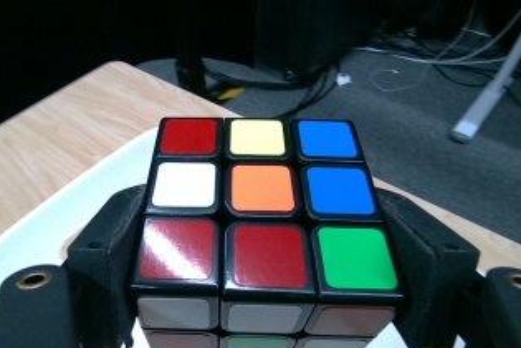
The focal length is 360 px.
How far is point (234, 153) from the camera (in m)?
0.10
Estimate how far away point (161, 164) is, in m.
0.09
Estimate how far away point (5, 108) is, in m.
0.90
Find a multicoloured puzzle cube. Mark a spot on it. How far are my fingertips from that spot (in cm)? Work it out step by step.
Where the fingertips would meet: pixel (254, 219), depth ≈ 11.2 cm
Multicoloured puzzle cube: pixel (267, 289), depth ≈ 7.4 cm
Forward = object depth - fingertip depth = 7.4 - 11.2 = -3.8 cm
Right of the fingertips ≈ 0.0 cm
Down from the fingertips ≈ 1.2 cm
Total distance = √(forward² + right² + down²) = √((-3.8)² + 0.0² + 1.2²) = 4.0 cm
